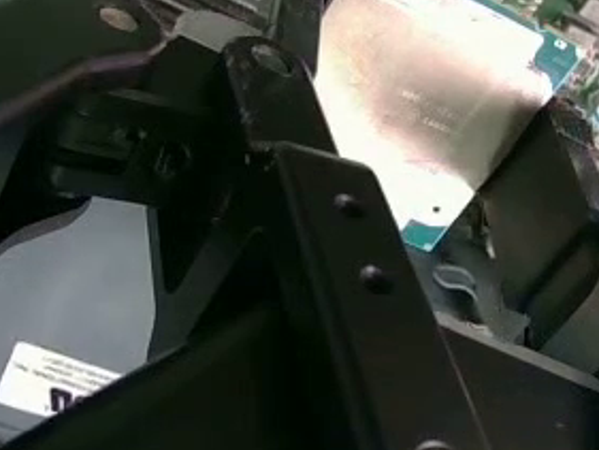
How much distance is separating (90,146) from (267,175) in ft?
0.08

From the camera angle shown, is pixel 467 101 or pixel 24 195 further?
pixel 467 101

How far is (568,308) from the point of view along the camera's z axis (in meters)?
0.12

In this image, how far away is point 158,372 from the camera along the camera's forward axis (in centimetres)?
7.6

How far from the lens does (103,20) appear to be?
0.351ft

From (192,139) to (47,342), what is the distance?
10.4 cm

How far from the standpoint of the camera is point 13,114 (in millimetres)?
88

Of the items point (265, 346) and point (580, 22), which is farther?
point (580, 22)

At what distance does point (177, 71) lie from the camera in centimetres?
11.5

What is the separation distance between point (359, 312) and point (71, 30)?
52 millimetres

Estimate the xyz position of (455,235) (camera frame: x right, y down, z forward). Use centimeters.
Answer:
(5.4, 0.3, 28.9)

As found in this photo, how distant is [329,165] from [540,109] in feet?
0.22

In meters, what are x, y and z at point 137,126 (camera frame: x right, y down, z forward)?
(-0.020, -0.012, 0.107)

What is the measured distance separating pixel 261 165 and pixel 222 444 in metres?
0.03

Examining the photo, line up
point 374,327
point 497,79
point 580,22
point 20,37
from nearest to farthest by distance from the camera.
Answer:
point 374,327
point 20,37
point 497,79
point 580,22

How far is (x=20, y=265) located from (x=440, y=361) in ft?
0.51

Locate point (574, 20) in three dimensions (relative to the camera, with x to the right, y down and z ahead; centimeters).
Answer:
(8.2, -6.1, 24.2)

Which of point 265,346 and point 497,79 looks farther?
point 497,79

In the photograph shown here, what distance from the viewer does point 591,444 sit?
0.294 ft

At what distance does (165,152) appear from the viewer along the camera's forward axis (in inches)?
4.33

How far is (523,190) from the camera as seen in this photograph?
14.4 centimetres

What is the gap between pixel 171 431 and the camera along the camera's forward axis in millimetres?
71

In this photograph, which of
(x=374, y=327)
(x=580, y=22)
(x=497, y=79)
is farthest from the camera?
(x=580, y=22)
